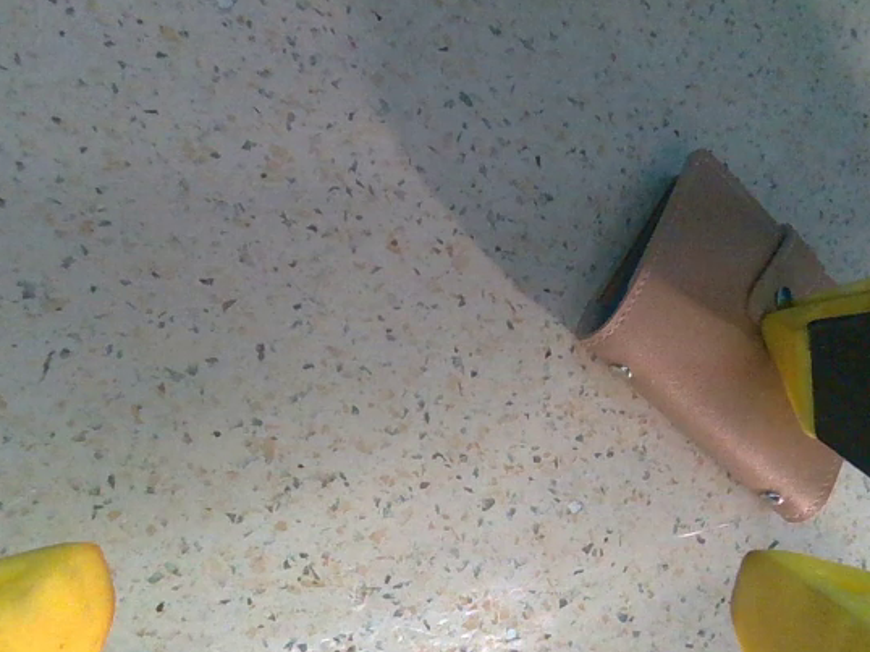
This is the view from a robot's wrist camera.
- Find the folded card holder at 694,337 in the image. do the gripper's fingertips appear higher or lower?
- lower
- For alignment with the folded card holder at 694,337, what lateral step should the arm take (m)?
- right by 0.081 m
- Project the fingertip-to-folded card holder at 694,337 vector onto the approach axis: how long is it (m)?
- 0.102 m
